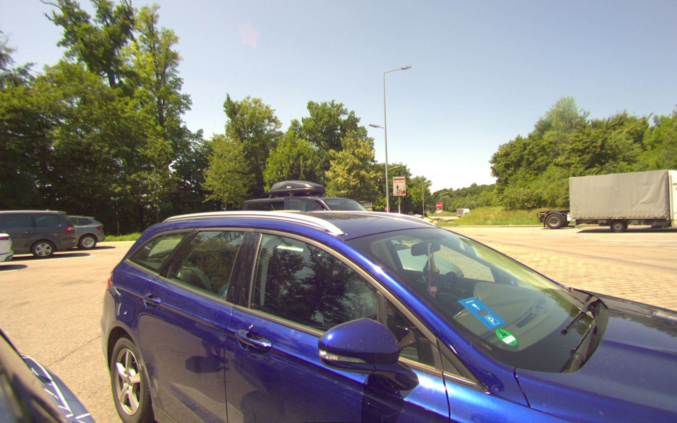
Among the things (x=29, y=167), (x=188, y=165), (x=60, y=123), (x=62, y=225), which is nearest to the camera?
(x=62, y=225)

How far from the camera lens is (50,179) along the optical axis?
24.2 m

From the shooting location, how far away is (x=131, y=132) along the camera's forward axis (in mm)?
29474

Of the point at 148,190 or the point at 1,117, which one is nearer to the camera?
the point at 1,117

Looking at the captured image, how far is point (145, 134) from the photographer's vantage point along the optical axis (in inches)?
1174

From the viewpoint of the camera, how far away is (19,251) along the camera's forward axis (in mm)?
12251

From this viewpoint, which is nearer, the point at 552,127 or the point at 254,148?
the point at 254,148

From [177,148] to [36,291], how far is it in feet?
104

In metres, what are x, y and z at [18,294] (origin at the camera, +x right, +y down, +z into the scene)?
(-6.12, 1.60, 6.84)

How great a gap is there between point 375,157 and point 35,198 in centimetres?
2139

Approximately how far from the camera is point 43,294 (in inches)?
266

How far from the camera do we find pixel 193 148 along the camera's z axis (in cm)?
3930

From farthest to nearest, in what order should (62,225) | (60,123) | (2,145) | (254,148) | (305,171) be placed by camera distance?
(254,148)
(305,171)
(60,123)
(2,145)
(62,225)

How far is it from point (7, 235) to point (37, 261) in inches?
87.3

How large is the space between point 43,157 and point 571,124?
56.2 meters

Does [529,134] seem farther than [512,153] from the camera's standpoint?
Yes

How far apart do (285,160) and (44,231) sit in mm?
24176

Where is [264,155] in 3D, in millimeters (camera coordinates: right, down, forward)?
(-9923, -7616, 50526)

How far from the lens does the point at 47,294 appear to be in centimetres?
681

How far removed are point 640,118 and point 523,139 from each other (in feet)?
41.6

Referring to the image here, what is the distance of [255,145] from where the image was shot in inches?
1982

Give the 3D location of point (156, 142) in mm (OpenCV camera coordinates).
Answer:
(-14855, -5518, 29469)

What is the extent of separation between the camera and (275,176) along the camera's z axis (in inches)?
1364
